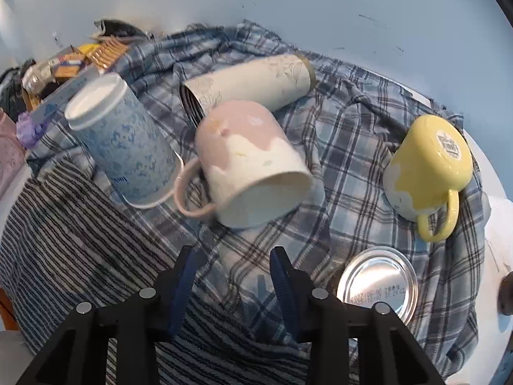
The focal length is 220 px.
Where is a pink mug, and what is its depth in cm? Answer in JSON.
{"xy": [257, 178], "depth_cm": 14.1}
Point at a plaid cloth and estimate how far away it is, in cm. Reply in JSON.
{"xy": [346, 128], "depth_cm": 24.0}
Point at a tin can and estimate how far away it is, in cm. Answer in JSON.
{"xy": [378, 275], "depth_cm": 10.8}
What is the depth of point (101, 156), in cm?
16.8
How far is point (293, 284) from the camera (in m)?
0.082
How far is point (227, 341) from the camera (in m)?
0.143
